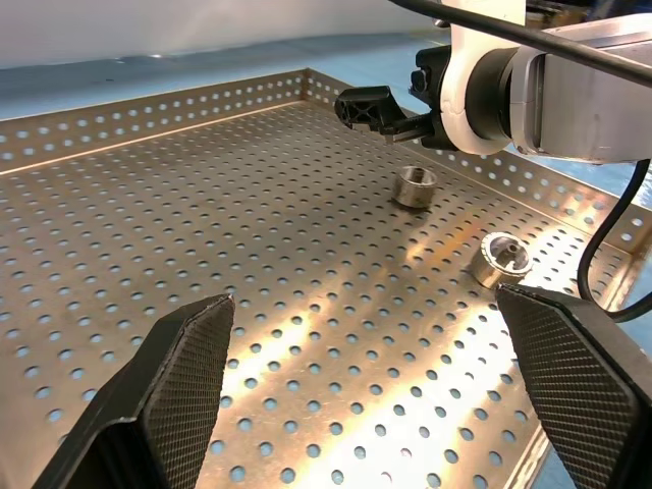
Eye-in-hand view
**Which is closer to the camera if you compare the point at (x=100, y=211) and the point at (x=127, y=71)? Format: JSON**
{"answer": "point at (x=100, y=211)"}

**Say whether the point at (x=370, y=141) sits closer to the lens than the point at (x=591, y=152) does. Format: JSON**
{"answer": false}

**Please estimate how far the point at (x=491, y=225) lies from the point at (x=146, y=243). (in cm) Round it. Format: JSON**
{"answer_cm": 27}

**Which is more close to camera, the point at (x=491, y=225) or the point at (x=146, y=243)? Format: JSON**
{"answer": "point at (x=146, y=243)"}

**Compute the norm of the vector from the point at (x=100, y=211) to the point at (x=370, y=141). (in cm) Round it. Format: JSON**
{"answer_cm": 27}

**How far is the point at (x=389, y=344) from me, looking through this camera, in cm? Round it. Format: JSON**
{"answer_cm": 23}

